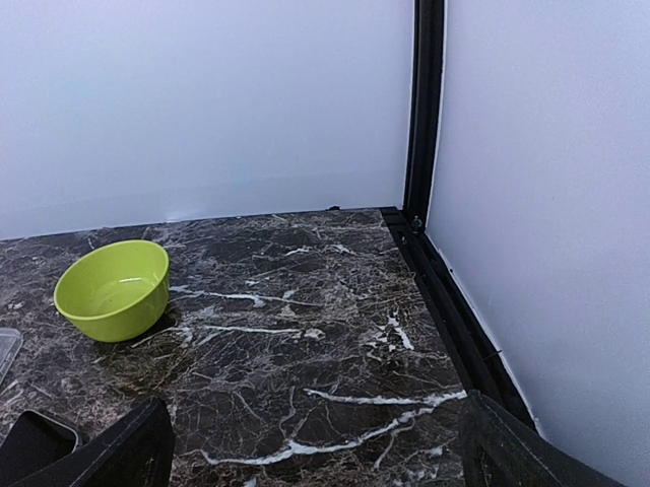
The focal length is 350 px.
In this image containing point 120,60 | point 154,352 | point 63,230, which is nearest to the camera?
point 154,352

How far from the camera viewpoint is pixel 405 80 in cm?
41.7

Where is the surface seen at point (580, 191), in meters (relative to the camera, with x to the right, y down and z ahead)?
(0.182, -0.037, 0.189)

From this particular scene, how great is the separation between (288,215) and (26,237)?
1.441 feet

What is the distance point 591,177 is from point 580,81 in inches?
2.59

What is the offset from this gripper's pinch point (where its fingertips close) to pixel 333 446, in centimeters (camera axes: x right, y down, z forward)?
(1.1, 7.7, 10.2)

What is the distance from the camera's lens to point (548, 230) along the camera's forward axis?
0.229 meters

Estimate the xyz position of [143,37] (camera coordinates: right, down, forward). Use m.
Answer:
(-0.220, -0.266, 0.354)

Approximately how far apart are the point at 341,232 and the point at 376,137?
14.8cm

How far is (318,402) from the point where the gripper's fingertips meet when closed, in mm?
144

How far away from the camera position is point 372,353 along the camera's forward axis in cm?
26.1

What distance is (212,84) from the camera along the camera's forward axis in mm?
401

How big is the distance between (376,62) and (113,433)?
0.457 meters

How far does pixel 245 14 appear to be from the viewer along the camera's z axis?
1.172ft

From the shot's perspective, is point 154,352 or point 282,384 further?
point 154,352

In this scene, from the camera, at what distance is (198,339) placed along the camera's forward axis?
276mm

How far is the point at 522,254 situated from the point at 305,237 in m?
0.240

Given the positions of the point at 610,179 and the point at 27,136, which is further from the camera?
the point at 27,136

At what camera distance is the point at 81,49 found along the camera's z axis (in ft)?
1.134

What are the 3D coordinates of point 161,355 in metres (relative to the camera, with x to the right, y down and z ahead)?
(-0.127, 0.092, 0.259)

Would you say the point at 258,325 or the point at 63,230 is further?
the point at 63,230

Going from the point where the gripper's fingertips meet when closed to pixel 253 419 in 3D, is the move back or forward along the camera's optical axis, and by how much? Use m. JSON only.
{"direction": "forward", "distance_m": 0.120}

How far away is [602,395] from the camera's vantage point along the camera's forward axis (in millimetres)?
160

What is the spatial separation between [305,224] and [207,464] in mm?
307

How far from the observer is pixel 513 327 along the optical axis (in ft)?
0.915

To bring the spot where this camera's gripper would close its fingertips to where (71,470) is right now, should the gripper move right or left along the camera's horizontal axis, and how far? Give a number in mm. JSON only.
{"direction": "left", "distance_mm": 53}

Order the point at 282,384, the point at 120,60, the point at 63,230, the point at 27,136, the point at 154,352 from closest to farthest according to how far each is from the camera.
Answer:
the point at 282,384 → the point at 154,352 → the point at 120,60 → the point at 27,136 → the point at 63,230
